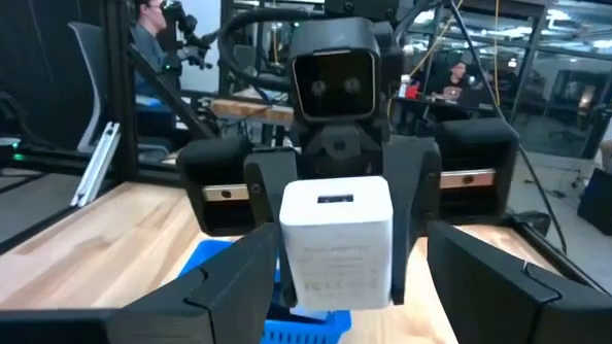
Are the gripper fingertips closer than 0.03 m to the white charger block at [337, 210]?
yep

